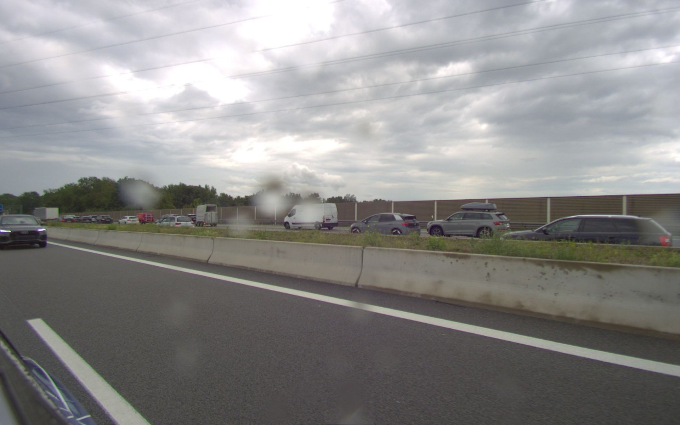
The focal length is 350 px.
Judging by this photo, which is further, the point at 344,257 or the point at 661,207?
the point at 661,207

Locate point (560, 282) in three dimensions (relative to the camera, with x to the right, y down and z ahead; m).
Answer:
(3.15, 0.97, 4.92)

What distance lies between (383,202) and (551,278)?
115ft

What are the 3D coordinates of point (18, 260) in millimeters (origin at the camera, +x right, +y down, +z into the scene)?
(-11551, 1733, 12925)

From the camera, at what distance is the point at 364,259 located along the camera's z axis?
23.8 ft

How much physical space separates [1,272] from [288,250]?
27.2ft

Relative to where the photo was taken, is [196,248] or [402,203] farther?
[402,203]

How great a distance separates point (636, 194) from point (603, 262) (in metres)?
28.3

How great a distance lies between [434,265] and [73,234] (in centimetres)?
2467

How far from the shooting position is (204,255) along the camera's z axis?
37.6 ft

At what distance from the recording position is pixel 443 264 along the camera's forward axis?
6.13 m

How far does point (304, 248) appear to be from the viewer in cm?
849

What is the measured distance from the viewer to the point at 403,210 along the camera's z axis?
38.2m

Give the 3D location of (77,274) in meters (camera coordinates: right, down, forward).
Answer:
(-6.80, 1.62, 9.34)

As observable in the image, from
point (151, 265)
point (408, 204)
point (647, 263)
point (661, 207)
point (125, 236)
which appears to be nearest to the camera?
point (647, 263)

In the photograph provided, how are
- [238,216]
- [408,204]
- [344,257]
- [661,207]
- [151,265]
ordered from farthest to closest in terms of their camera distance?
1. [238,216]
2. [408,204]
3. [661,207]
4. [151,265]
5. [344,257]

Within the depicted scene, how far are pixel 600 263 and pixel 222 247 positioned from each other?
30.7 feet

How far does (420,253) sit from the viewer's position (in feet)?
21.1

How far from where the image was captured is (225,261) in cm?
1052

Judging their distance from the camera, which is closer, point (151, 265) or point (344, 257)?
point (344, 257)

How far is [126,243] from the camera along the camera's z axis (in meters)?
16.2

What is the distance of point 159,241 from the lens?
1392 cm

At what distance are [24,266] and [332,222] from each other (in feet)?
75.7
